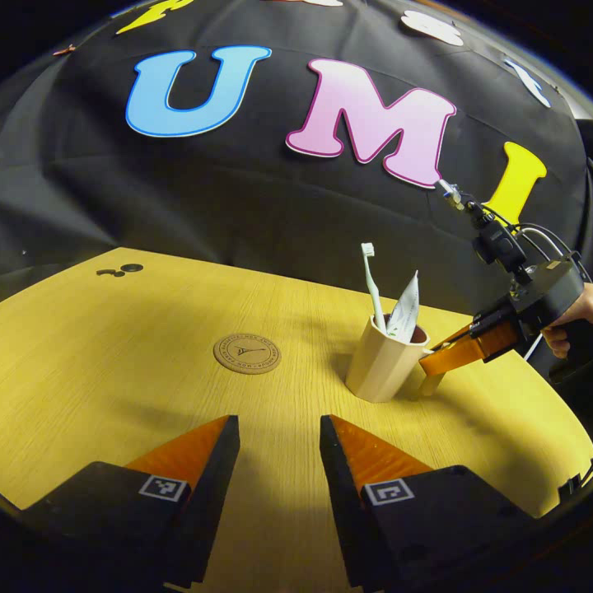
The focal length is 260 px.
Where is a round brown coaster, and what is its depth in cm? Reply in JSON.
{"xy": [246, 353], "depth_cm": 35.3}
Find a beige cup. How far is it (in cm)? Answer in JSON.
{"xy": [382, 362], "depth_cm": 27.1}
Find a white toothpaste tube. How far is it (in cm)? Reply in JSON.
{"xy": [405, 301], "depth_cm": 29.6}
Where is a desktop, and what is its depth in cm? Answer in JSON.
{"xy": [88, 354], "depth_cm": 26.1}
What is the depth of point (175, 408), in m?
0.23
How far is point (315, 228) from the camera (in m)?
0.59
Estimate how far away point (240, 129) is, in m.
0.44
